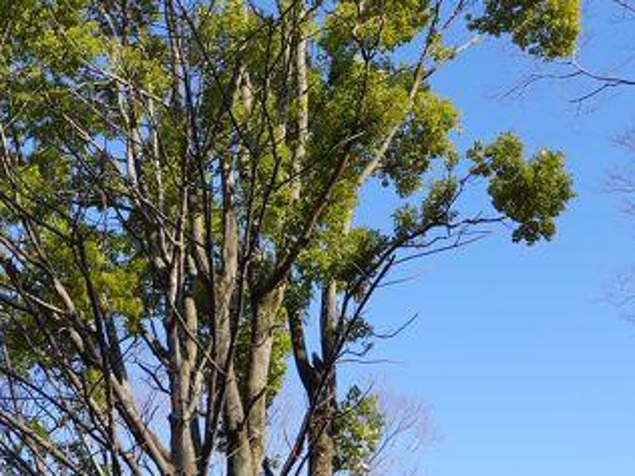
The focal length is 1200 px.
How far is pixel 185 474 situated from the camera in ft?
19.5

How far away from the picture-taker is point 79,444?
754cm

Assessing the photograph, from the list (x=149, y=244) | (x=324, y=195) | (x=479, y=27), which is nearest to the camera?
(x=324, y=195)

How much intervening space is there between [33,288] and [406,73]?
2.94 m

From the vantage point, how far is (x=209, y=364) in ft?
19.6

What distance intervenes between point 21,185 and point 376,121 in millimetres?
2440

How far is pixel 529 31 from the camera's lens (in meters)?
8.50

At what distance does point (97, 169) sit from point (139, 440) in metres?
1.79

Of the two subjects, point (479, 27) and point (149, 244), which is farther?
point (479, 27)

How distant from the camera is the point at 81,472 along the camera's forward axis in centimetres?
548

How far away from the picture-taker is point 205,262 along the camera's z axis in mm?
6399

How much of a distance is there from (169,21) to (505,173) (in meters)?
2.98

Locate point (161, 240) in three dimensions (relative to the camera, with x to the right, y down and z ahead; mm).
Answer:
(-812, 9, 6260)

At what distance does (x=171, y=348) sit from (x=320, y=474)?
165cm

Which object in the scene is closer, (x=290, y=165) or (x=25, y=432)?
(x=25, y=432)

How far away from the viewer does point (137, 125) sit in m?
6.94

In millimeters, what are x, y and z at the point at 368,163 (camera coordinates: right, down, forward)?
(338, -497, 8220)

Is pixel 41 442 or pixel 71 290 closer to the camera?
pixel 41 442

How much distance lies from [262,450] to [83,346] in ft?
5.73

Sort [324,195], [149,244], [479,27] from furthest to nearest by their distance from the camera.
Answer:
1. [479,27]
2. [149,244]
3. [324,195]

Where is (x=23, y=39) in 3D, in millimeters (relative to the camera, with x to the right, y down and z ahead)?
(-1738, -1180, 7062)

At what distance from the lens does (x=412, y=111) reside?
830 centimetres

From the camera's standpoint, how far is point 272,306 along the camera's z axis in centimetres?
748
